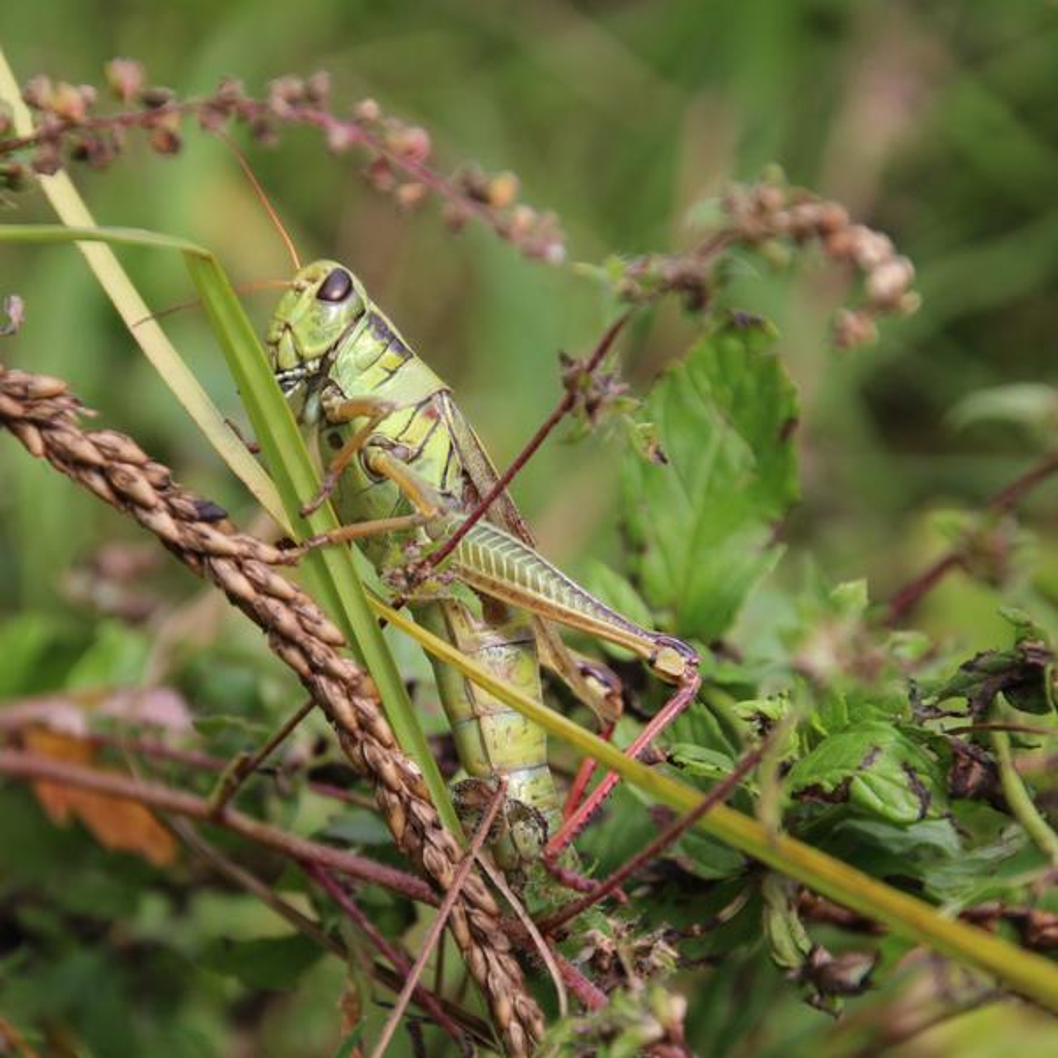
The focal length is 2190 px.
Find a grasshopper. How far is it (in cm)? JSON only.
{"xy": [420, 510], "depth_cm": 14.4}
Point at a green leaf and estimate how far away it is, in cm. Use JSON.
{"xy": [713, 480], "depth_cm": 14.8}
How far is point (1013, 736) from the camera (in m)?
0.124
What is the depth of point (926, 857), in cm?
12.8
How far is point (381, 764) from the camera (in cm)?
12.1
